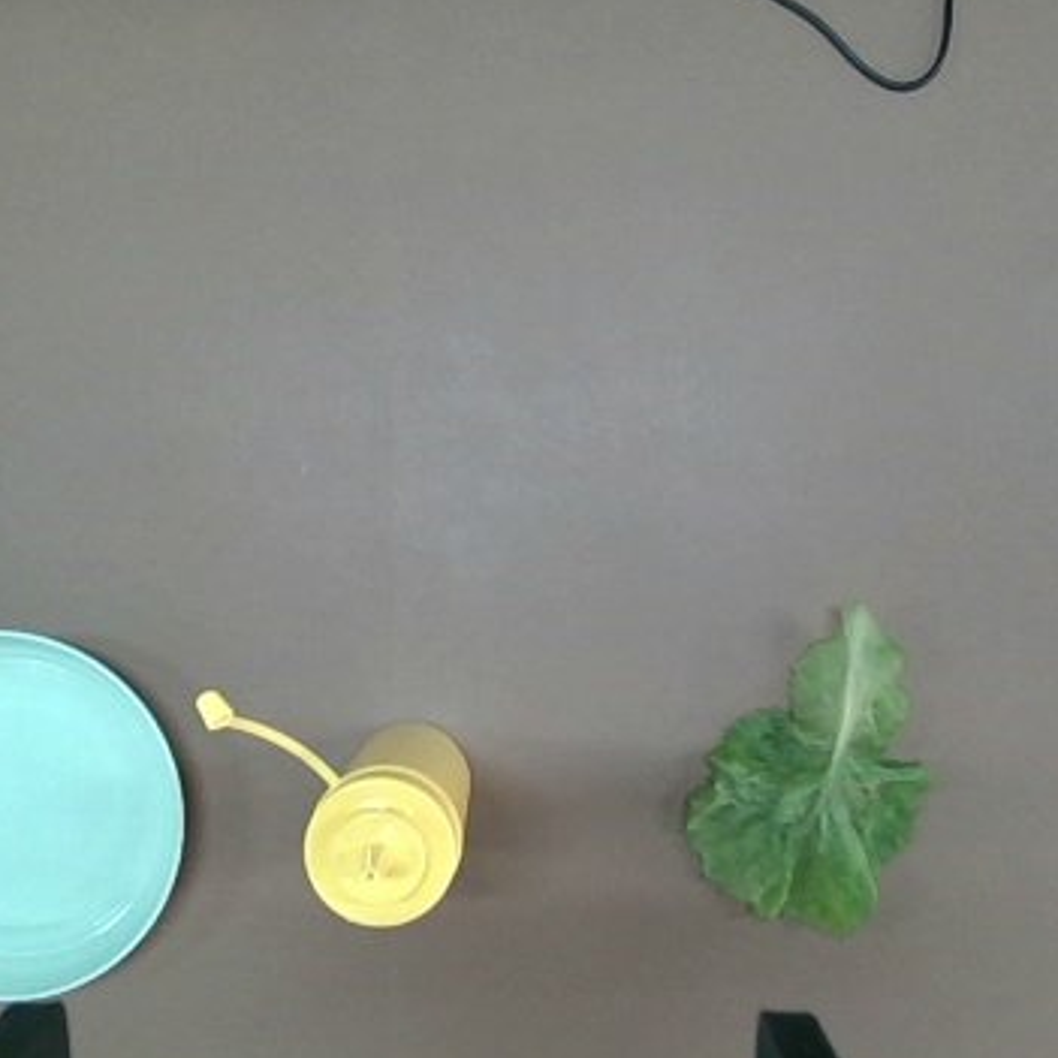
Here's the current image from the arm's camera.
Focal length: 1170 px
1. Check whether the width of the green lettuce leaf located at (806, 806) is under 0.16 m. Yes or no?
yes
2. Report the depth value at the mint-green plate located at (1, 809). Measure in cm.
around 63.1 cm
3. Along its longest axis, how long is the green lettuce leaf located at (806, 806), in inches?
around 6.2 in
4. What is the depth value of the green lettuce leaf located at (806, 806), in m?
around 0.607 m
